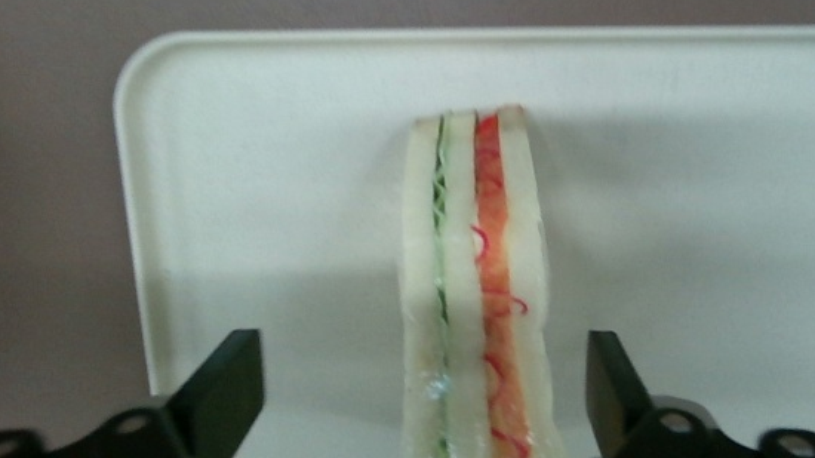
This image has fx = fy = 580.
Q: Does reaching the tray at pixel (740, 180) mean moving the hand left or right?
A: right
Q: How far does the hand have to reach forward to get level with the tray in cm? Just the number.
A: 8.7
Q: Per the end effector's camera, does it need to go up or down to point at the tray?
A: up
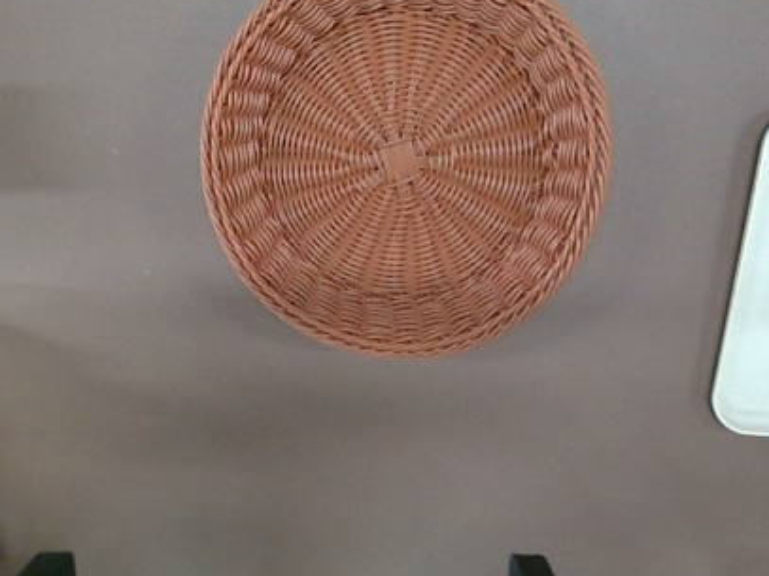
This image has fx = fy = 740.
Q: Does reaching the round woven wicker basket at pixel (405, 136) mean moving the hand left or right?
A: right
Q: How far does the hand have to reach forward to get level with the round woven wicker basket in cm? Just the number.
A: 42.5
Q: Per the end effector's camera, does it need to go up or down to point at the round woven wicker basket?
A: up
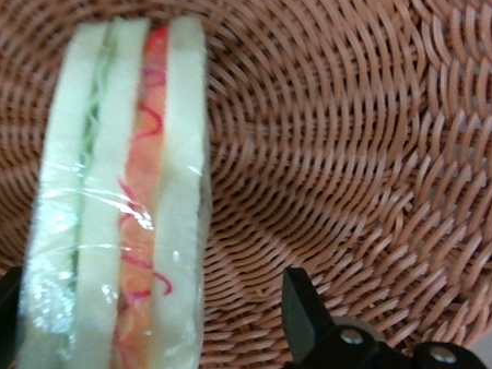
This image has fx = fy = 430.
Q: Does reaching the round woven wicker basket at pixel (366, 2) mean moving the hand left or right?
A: right
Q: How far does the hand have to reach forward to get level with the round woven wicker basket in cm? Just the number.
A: 1.0
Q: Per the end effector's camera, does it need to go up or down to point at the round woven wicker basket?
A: up
